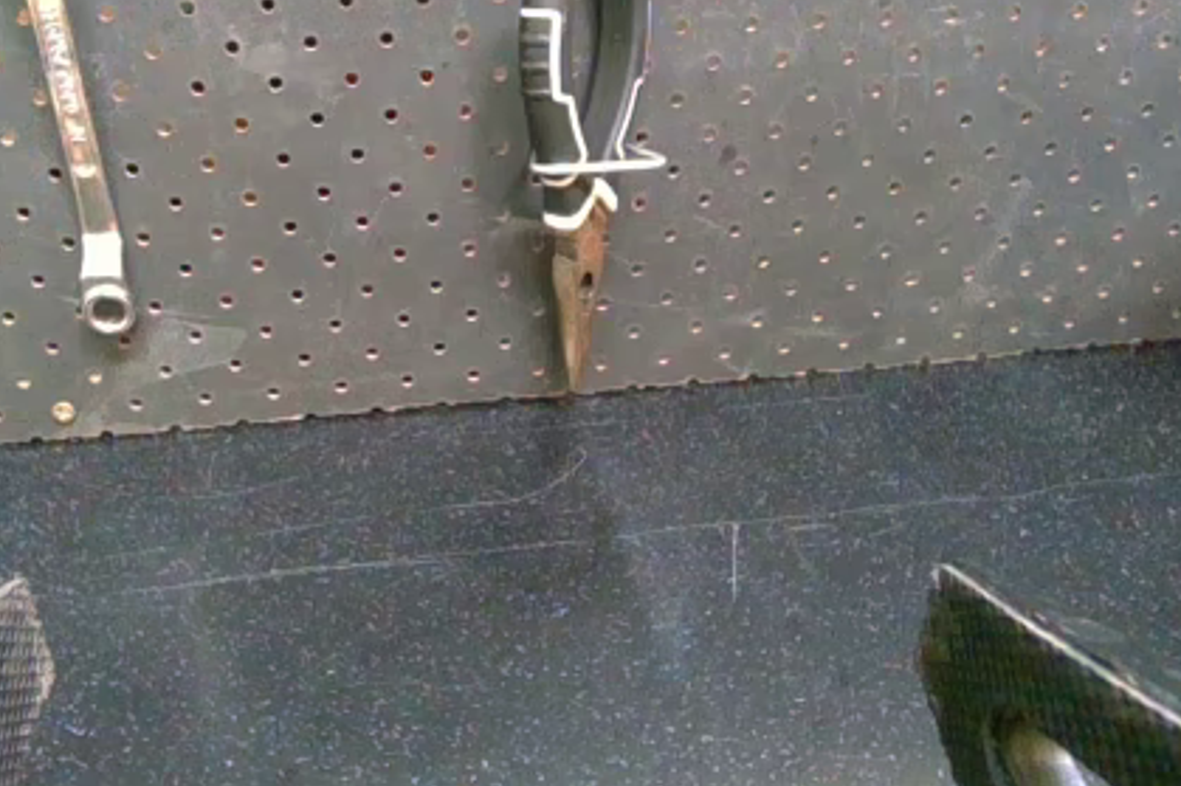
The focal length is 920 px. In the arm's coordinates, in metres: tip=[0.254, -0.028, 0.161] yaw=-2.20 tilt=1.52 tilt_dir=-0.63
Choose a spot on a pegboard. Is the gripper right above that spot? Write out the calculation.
Pegboard: at (1007, 108)
Going straight down, the gripper lands: below the image
Gap right in the image ~ 0.193 m
Gap up in the image ~ 0.287 m
Image right, in the arm's axes = (cos(yaw), sin(yaw)) = (cos(-2.20), sin(-2.20)) = (-0.589, -0.808)
Image up, in the arm's axes = (-sin(yaw), cos(yaw)) = (0.808, -0.589)
Move = gap right * image right + gap up * image up = 0.193 * (-0.589, -0.808) + 0.287 * (0.808, -0.589) = (0.118, -0.325) m
Target = tip + move = (0.254, -0.028) + (0.118, -0.325) = (0.372, -0.353) m
Length of the move = sqrt(0.118**2 + (-0.325)**2) = 0.346 m
Lined up (within 0.02 m)? 0.346 >= 0.02, so no
